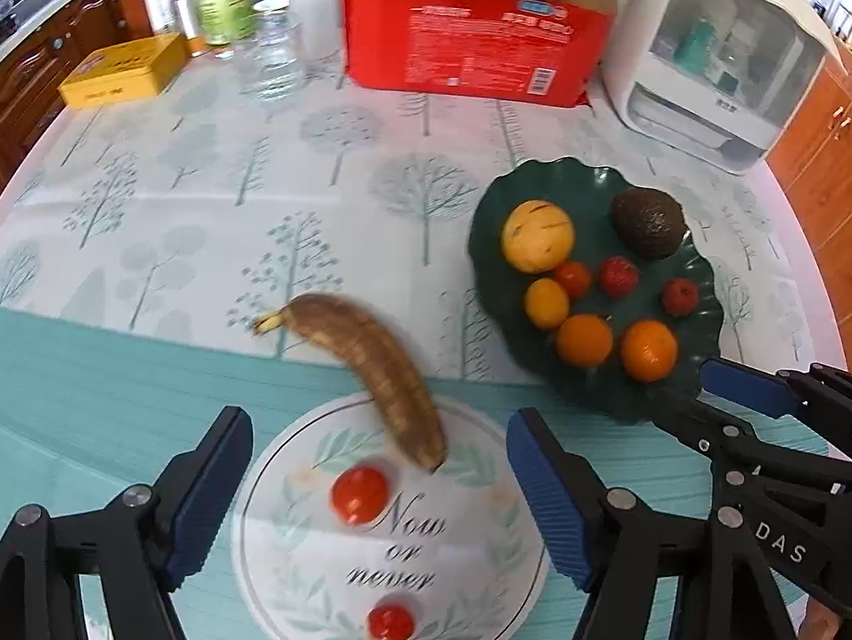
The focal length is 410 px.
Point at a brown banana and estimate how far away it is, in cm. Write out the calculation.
Location: (369, 371)
Edge pixels: (288, 302), (445, 430)
Apparent size = √((445 − 288)² + (430 − 302)²) = 203 px
Real size ≈ 13.0 cm
Depth = focal length × real size / apparent size = 410 × 13.0 / 203 = 26.3 cm
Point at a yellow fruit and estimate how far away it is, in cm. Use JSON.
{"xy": [536, 236], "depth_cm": 27.1}
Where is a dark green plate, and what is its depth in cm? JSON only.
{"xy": [706, 281], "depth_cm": 28.5}
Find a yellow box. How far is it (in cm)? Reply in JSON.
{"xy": [125, 69], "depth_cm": 40.2}
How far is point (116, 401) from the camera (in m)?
0.262
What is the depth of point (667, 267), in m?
0.307
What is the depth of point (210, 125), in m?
0.400
